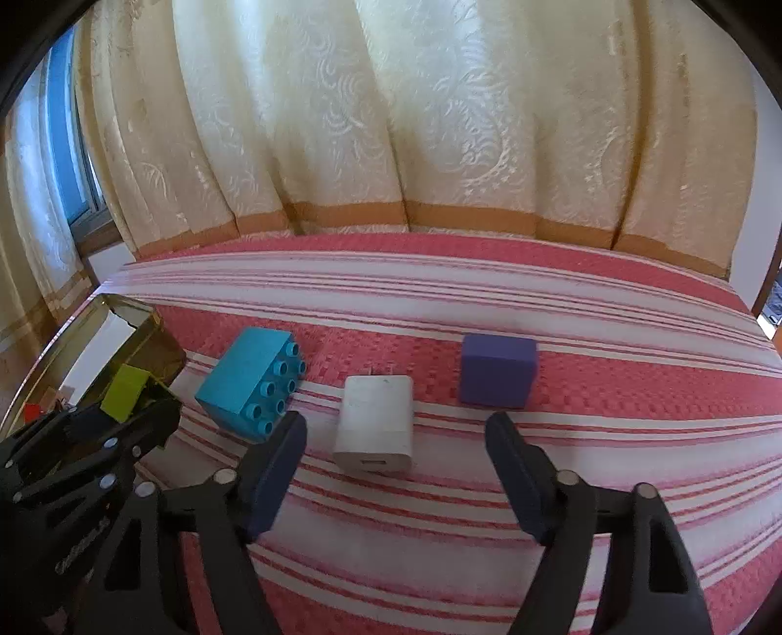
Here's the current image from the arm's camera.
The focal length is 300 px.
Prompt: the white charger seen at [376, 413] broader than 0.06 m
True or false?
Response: false

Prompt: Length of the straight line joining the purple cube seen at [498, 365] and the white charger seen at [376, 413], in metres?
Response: approximately 0.064 m

